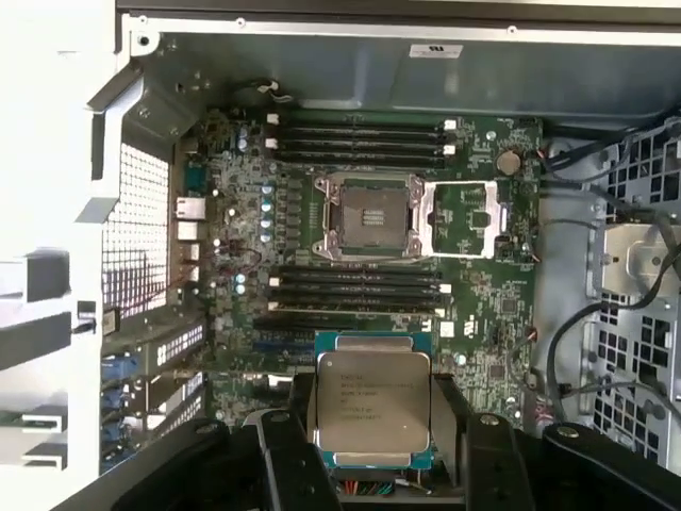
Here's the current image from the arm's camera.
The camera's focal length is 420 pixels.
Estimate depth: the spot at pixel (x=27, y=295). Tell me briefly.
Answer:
It's about 351 mm away.
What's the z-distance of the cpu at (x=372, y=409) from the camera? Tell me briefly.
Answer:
About 161 mm.
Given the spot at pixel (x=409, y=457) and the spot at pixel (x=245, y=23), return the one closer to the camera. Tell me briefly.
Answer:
The spot at pixel (x=409, y=457).
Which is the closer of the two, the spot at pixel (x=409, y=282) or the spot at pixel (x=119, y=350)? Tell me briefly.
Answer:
Should be the spot at pixel (x=119, y=350).
